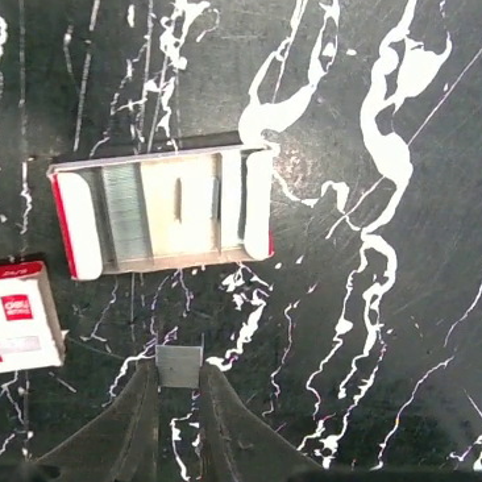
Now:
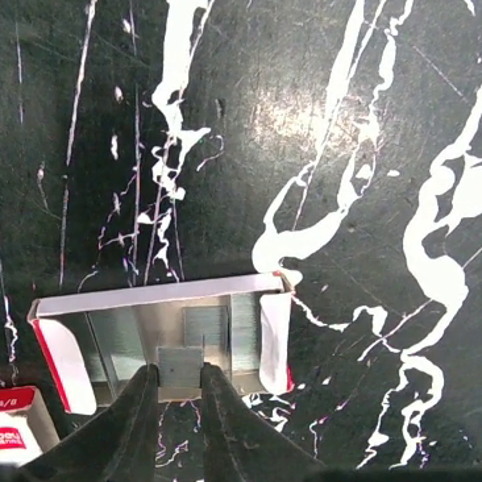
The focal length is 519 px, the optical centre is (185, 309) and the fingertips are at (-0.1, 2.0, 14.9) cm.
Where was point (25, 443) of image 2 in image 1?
[33, 312]
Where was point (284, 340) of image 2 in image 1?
[266, 208]
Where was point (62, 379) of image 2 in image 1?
[73, 239]
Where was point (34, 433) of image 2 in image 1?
[43, 300]
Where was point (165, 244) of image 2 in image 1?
[167, 112]
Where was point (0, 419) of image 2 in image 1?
[11, 285]
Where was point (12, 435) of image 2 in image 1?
[21, 303]
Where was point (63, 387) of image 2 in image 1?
[72, 252]
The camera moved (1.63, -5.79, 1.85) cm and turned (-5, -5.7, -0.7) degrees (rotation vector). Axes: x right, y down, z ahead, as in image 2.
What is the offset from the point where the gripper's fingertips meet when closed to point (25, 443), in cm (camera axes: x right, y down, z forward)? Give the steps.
In image 1: (33, 312)
Lens distortion: small
With the camera's turn undone = (33, 312) rotated by (5, 5.7, 0.7) degrees = (88, 266)
Disparity in y = 266 - 443 = -177 px
Pixels from centre = 266 - 309 = -43 px
Depth = (focal length * move down - pixels from centre * move ahead) / disparity = (519 * (-5.79) - (-43) * 1.85) / (-177) = (-3005.01 - (-79.55)) / (-177) = -2925.46 / (-177) = 16.5 cm
Right of the camera = (x - centre x) * depth / focal length = (25 - 185) * 16.5 / 519 = -5.1 cm
Down from the camera = (y - centre y) * depth / focal length = (443 - 309) * 16.5 / 519 = 4.3 cm
Offset = (right, down, depth) - fingertips = (-5.1, 4.3, 16.5) - (-0.1, 2.0, 14.9) = (-5.0, 2.3, 1.6) cm
If I closed now, would that point be between the fingertips? no
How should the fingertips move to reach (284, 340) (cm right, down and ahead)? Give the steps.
In image 1: (266, 208)
Lens distortion: small
With the camera's turn undone = (266, 208) rotated by (5, 5.7, 0.7) degrees = (324, 159)
Disparity in y = 159 - 340 = -181 px
Pixels from centre = 159 - 309 = -150 px
Depth = (focal length * move down - pixels from centre * move ahead) / disparity = (519 * (-5.79) - (-150) * 1.85) / (-181) = (-3005.01 - (-277.5)) / (-181) = -2727.51 / (-181) = 15.1 cm
Right of the camera = (x - centre x) * depth / focal length = (284 - 185) * 15.1 / 519 = 2.9 cm
Down from the camera = (y - centre y) * depth / focal length = (340 - 309) * 15.1 / 519 = 0.9 cm
Offset = (right, down, depth) - fingertips = (2.9, 0.9, 15.1) - (-0.1, 2.0, 14.9) = (3.0, -1.1, 0.2) cm
If I closed now, would that point be between the fingertips? maybe
